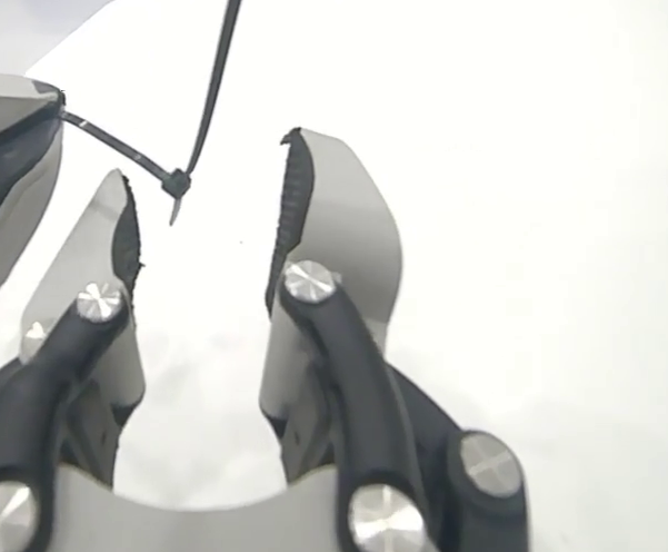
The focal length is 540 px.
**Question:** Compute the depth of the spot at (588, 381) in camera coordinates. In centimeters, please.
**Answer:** Maybe 21.5 cm.

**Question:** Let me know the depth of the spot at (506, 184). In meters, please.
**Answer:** Somewhere near 0.268 m.

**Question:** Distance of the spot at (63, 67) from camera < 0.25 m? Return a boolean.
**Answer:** False

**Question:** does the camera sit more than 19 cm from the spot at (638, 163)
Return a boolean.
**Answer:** True

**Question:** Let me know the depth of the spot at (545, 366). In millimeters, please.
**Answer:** The camera is 219 mm from the spot at (545, 366).

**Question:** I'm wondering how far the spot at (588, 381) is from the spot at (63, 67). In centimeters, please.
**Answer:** Roughly 48.7 cm.

